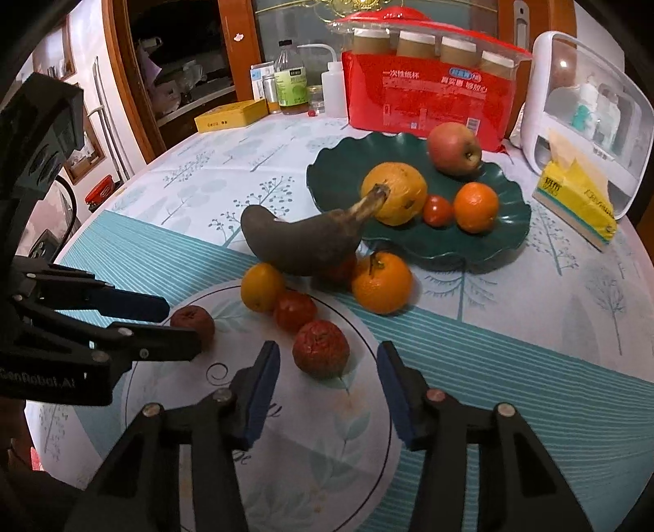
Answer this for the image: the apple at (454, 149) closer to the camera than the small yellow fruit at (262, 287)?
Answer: no
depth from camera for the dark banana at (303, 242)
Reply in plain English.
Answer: 5.5 in or so.
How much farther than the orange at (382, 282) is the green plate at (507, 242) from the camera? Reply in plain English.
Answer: 0.9 in.
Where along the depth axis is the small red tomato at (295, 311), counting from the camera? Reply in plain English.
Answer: About 5.9 in.
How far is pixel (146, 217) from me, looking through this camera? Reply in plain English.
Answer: The camera is 11.2 in from pixel (146, 217).
